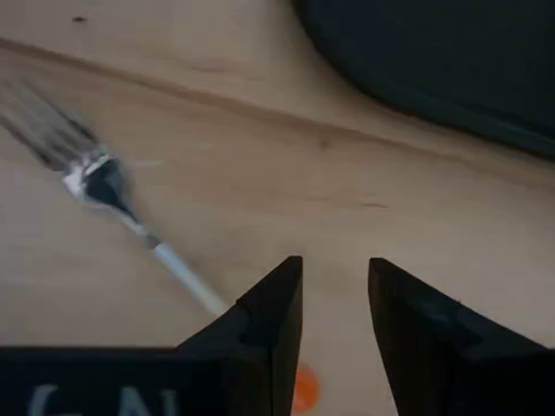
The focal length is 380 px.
Question: Project the fingertip-to-fork at (50, 131) vector onto the approach axis: how long is it? Measure in millimetres.
Answer: 54 mm.

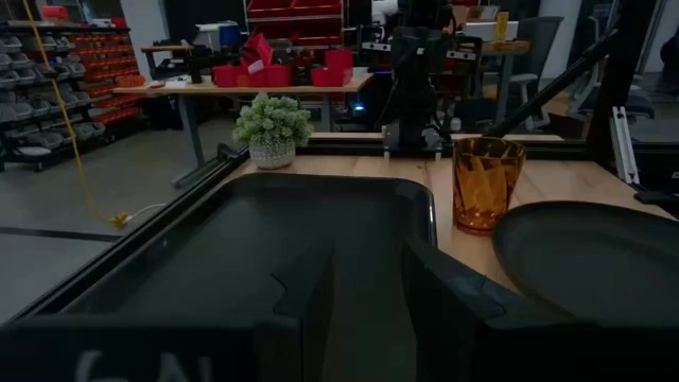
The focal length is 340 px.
Question: Project the fingertip-to-cup vector onto the approach axis: how long is it? Measure in millimetres.
Answer: 304 mm.

